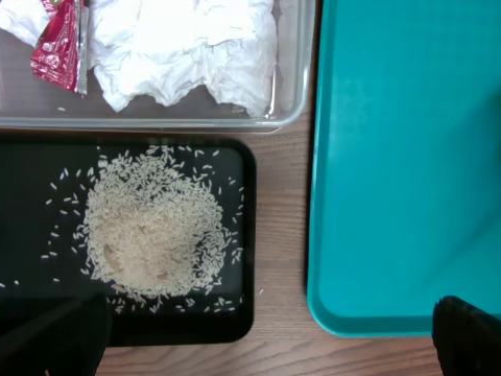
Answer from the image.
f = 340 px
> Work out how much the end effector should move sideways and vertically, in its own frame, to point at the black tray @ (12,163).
Left by 23.6 centimeters / down by 4.0 centimeters
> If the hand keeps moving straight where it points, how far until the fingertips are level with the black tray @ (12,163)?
21.2 centimeters
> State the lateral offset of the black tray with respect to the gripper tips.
Left by 23.6 centimeters
